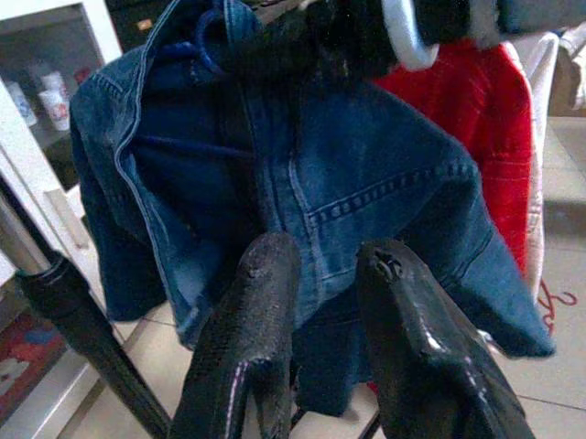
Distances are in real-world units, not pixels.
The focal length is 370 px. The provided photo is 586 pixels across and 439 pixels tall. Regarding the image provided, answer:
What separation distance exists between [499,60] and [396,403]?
0.39 metres

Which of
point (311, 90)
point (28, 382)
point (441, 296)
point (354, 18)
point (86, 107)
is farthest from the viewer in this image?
point (28, 382)

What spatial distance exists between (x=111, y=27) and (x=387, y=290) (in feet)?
3.10

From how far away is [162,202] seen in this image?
0.999ft

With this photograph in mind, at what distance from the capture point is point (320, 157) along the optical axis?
0.797 ft

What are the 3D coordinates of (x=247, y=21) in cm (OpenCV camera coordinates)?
(-2.9, -11.8, 22.1)

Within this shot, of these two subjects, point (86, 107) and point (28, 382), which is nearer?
point (86, 107)

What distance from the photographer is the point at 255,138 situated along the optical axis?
238 millimetres

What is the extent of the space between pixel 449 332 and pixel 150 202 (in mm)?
266

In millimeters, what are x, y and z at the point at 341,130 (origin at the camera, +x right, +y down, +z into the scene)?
(29, -57, 239)

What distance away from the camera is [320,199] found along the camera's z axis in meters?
0.25

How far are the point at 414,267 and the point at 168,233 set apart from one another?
0.26m

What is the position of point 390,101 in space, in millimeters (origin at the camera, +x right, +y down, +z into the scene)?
(58, -73, 232)

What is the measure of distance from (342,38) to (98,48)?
0.80 m

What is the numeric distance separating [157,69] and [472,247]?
27.2 cm

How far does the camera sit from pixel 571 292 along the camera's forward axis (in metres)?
1.01

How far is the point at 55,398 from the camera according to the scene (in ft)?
2.54

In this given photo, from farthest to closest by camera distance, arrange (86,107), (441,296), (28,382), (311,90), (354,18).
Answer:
1. (28,382)
2. (86,107)
3. (311,90)
4. (354,18)
5. (441,296)

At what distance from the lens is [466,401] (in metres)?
0.06

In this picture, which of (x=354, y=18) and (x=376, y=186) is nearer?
(x=354, y=18)

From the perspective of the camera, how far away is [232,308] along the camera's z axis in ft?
0.22

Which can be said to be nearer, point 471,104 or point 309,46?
point 309,46

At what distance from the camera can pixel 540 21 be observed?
151 millimetres
